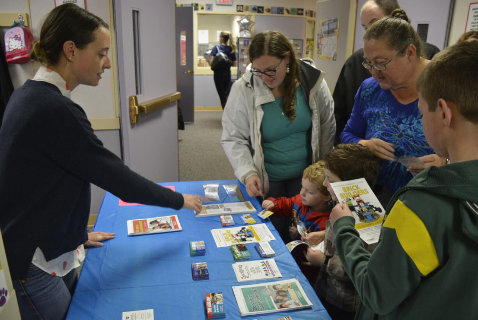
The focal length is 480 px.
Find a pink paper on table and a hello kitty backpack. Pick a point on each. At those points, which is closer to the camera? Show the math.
Pink paper on table: pixel (132, 203), depth ≈ 203.5 cm
Hello kitty backpack: pixel (18, 45), depth ≈ 264.8 cm
Depths: 203.5 < 264.8
Answer: pink paper on table
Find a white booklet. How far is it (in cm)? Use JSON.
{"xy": [270, 297], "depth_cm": 145.3}
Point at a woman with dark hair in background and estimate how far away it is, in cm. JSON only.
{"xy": [277, 121], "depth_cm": 211.2}
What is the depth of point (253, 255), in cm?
166.1
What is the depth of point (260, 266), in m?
1.592
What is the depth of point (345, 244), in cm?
128.5
